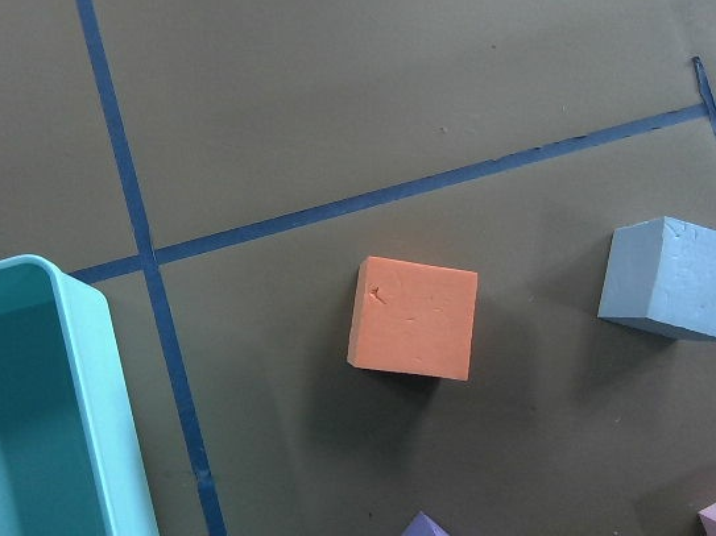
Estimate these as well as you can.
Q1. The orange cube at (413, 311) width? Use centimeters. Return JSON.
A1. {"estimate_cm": 6.5}

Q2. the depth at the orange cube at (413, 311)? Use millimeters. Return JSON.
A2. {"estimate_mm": 336}

